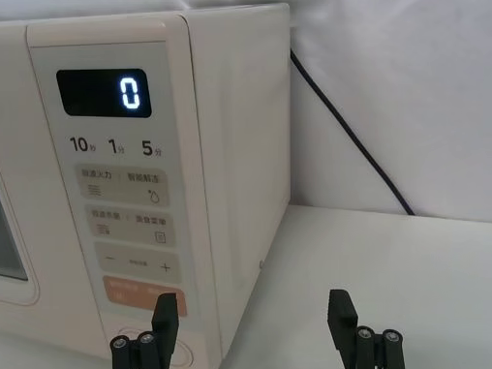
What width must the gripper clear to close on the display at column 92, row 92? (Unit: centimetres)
2.3
